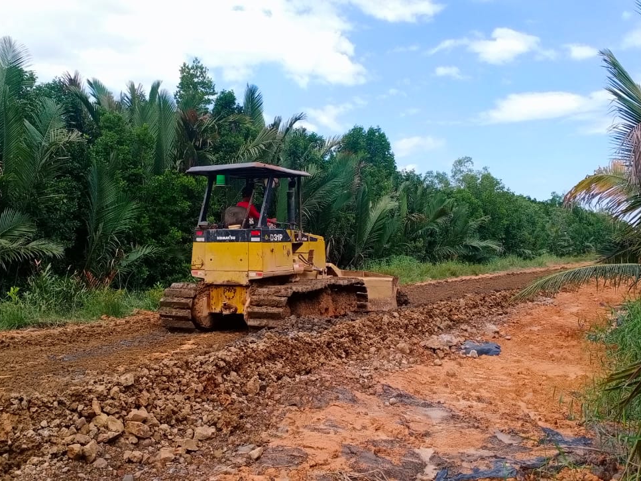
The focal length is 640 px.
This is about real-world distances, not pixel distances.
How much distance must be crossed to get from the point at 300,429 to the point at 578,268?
425 cm

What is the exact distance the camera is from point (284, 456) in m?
4.80

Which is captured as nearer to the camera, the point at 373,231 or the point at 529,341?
the point at 529,341

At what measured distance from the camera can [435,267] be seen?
24251 millimetres

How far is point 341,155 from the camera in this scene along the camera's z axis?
20733 millimetres

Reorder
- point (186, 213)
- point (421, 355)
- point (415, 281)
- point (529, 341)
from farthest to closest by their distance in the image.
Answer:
1. point (415, 281)
2. point (186, 213)
3. point (529, 341)
4. point (421, 355)

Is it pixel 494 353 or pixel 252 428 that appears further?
pixel 494 353

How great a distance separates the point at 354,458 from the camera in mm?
4751

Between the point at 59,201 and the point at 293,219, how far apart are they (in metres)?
5.29

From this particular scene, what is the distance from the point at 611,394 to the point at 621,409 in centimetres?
187

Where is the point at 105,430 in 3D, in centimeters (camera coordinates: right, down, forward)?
(-167, 147, 490)

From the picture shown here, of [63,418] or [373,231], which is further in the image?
[373,231]

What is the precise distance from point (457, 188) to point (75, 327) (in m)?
26.3

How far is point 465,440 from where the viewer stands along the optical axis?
5268 mm

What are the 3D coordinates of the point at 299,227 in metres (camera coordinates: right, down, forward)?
(-0.37, -0.23, 10.95)

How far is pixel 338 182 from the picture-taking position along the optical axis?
65.0 ft

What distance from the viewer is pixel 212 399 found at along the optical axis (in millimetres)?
5913

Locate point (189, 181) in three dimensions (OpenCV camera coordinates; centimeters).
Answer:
(-307, -139, 1488)

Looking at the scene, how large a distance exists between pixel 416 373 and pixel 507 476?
357 centimetres

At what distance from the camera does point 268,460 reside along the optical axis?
15.5ft

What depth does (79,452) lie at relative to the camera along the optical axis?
178 inches

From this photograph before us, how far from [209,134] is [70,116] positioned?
11.8ft

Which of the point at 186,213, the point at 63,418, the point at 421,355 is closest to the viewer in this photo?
the point at 63,418
